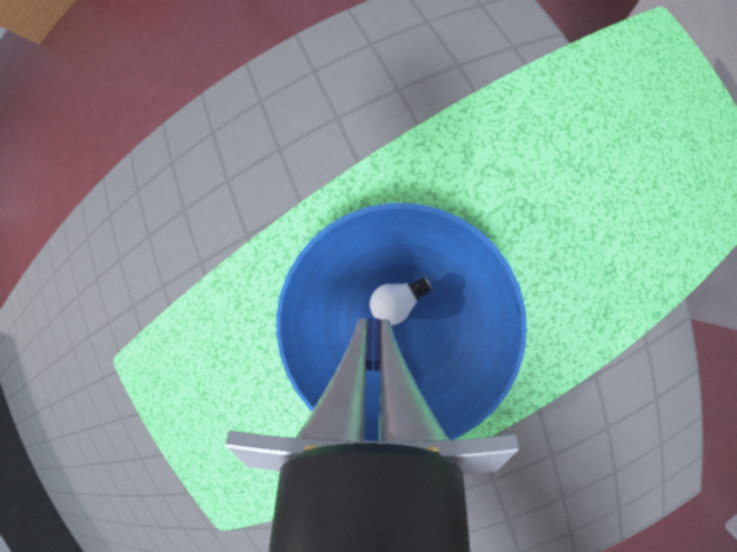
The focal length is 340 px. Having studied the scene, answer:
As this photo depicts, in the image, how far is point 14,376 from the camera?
0.347 meters

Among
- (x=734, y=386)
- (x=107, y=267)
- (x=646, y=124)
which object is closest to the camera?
(x=646, y=124)

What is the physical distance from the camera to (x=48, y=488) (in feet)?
1.159

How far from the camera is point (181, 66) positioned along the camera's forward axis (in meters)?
1.000

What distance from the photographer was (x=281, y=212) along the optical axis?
0.236 m

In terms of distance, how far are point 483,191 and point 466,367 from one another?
0.112 meters

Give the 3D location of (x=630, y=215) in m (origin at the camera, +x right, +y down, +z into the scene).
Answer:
(0.182, -0.042, 0.188)

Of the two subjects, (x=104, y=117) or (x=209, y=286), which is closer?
(x=209, y=286)

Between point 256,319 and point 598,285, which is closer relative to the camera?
point 598,285

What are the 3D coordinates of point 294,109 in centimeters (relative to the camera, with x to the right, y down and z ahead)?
(-5.5, -12.4, 23.2)

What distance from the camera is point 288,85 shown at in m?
0.232

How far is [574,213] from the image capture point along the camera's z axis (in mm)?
197

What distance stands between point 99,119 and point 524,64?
1.690 m

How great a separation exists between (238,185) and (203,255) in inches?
2.45

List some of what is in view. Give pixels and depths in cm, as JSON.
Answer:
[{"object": "bulb", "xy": [397, 299], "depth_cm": 19.3}, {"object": "bowl", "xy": [440, 332], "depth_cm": 21.2}]

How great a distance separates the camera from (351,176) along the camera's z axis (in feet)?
0.732

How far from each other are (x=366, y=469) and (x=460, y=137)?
20.3 cm

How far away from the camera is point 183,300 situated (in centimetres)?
25.2
